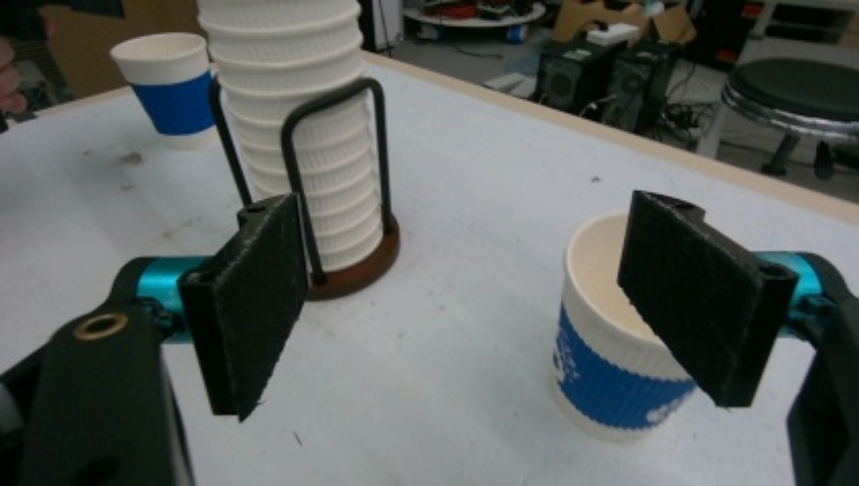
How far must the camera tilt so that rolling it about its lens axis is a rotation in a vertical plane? about 41°
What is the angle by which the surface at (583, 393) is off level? about 85°
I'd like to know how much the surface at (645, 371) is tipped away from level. about 84°
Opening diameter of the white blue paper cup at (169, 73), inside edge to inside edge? about 3 inches
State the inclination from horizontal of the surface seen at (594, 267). about 88°
